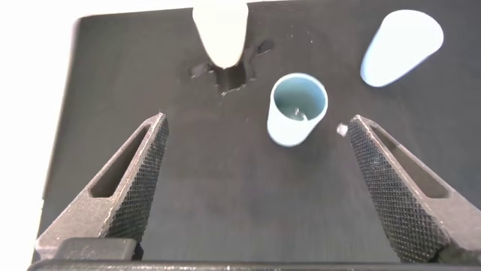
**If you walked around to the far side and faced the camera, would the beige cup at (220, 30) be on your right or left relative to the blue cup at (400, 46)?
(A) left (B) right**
B

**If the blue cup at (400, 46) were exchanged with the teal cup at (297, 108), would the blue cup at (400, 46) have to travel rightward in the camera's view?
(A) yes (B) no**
B

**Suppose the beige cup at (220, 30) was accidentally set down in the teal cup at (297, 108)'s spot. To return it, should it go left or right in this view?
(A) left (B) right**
A

